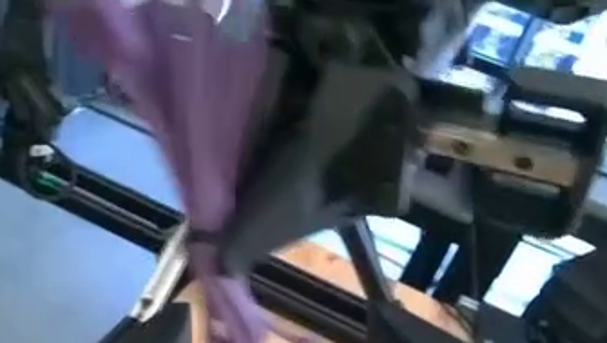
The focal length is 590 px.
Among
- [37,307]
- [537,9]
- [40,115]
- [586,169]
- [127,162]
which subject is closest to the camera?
[586,169]

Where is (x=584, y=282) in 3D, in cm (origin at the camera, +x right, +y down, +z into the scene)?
(24.3, 9.8, 53.7)

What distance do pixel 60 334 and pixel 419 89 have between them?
62.26 inches

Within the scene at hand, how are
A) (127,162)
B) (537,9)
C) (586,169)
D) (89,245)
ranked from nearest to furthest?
(586,169) → (537,9) → (89,245) → (127,162)

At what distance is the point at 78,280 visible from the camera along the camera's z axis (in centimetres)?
178.3

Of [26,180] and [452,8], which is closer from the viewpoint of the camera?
[452,8]

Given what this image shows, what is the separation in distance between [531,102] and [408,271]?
774 millimetres

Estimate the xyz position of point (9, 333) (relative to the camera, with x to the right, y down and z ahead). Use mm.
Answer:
(-794, 434, 1476)

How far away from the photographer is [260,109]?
0.646ft

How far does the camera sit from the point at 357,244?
1.812 feet

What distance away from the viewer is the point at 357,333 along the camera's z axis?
1.919 feet

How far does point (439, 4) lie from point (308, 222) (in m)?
0.090

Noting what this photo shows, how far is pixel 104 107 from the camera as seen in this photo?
3.341 meters

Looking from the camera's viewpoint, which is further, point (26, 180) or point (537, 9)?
point (26, 180)

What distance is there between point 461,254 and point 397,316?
0.853 m

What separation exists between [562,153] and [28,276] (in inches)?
70.92

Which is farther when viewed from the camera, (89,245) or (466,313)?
(89,245)

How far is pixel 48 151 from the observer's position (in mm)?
651

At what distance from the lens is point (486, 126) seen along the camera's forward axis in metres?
0.206

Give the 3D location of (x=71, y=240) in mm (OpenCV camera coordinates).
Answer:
(-813, 239, 1968)

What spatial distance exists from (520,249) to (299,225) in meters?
0.791

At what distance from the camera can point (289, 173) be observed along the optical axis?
0.185m

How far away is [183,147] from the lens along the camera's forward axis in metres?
0.157
